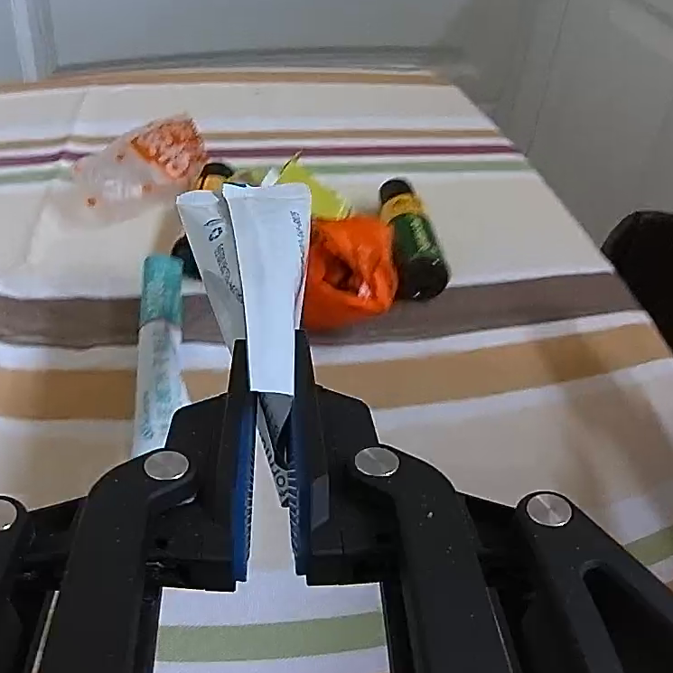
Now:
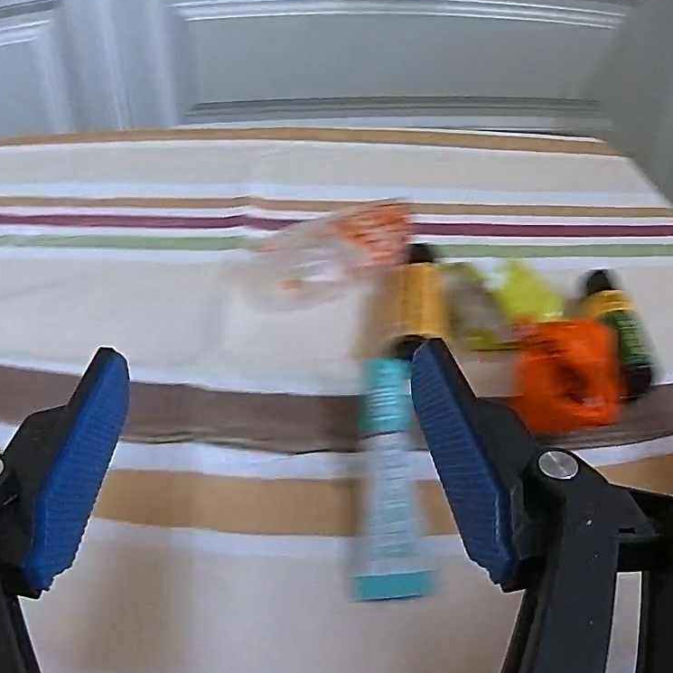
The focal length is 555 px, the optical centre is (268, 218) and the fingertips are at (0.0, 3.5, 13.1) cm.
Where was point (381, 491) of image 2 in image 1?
[147, 376]
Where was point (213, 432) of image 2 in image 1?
[16, 333]
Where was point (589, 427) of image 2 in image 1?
[363, 317]
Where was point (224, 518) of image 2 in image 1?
[18, 406]
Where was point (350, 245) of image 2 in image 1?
[146, 164]
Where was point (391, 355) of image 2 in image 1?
[166, 254]
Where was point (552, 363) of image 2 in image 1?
[324, 255]
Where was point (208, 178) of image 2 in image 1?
[39, 122]
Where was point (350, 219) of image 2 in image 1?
[143, 139]
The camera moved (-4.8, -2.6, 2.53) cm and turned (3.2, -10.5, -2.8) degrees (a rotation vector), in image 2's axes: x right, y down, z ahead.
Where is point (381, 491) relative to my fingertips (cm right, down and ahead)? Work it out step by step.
Same point in image 1: (147, 376)
Lens distortion: too large to triangulate
Estimated depth ≈ 16.6 cm
Right of the camera ≈ 3.8 cm
Down from the camera ≈ 9.1 cm
From the fingertips = (right, down, depth) − fingertips = (3.8, 9.1, 16.6) − (0.0, 3.5, 13.1) = (3.8, 5.6, 3.5) cm
Would closing now pinch that exact spot? no
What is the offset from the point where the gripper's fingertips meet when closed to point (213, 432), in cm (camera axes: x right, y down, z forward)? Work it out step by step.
Same point in image 1: (16, 333)
Lens distortion: too large to triangulate
Estimated depth ≈ 20.3 cm
Right of the camera ≈ -2.1 cm
Down from the camera ≈ 8.3 cm
From the fingertips = (right, down, depth) − fingertips = (-2.1, 8.3, 20.3) − (0.0, 3.5, 13.1) = (-2.1, 4.8, 7.2) cm
Would closing now pinch that exact spot? no
